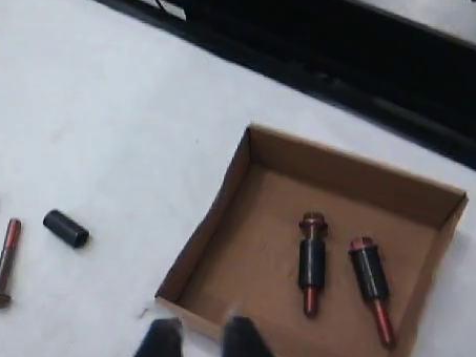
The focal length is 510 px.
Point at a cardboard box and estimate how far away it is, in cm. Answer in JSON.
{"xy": [251, 252], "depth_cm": 37.5}
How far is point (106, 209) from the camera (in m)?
0.404
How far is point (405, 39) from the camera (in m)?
0.384
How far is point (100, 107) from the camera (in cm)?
44.1
